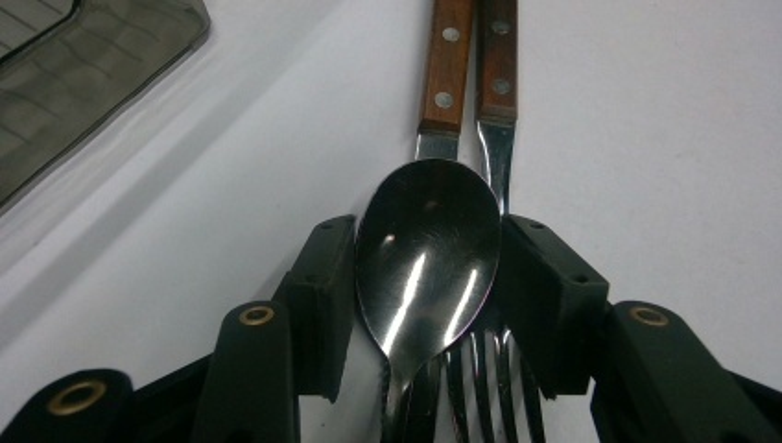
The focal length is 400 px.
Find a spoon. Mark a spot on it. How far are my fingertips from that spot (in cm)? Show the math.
Where the fingertips would meet: at (425, 247), depth ~ 11.4 cm
Spoon: at (426, 244), depth ~ 9.1 cm
Ahead = object depth - fingertip depth = 9.1 - 11.4 = -2.3 cm
Right of the fingertips ~ -0.1 cm
Down from the fingertips ~ -0.2 cm
Straight-line distance = sqrt(ahead**2 + right**2 + down**2) = sqrt((-2.3)**2 + (-0.1)**2 + (-0.2)**2) = 2.3 cm
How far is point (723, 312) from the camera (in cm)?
11.5
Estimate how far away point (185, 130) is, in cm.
12.7
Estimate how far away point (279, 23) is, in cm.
14.8
